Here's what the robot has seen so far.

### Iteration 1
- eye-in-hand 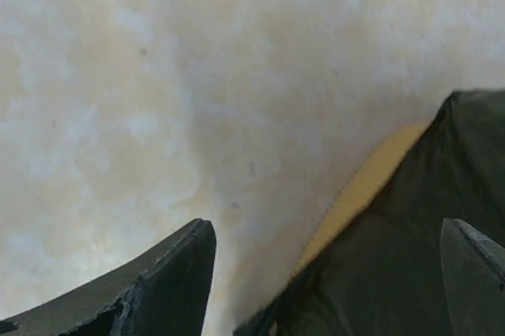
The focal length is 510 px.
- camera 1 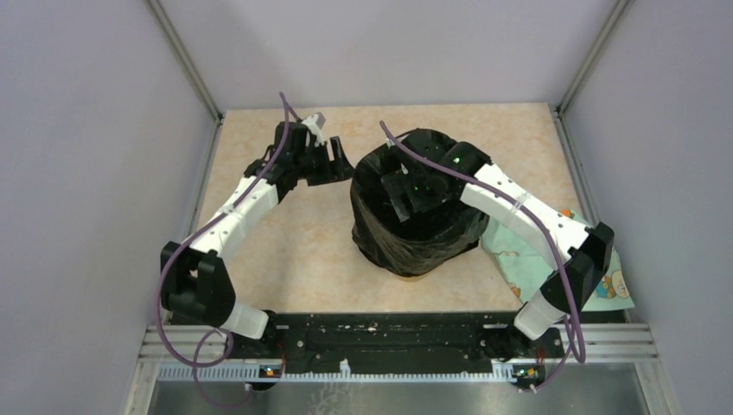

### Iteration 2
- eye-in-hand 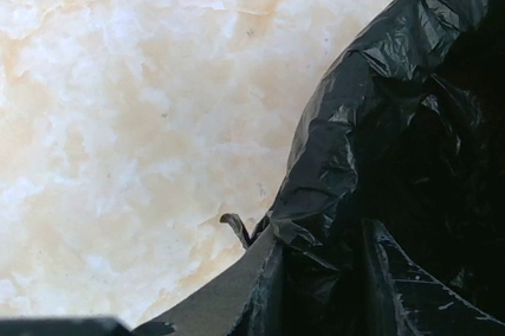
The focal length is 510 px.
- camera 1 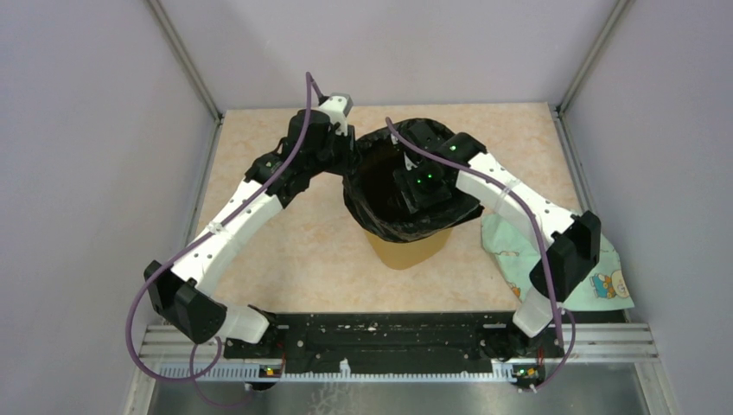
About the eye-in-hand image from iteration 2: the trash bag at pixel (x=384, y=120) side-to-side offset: 15 millimetres to the right
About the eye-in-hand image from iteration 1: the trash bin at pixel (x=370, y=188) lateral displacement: 31 millimetres to the right
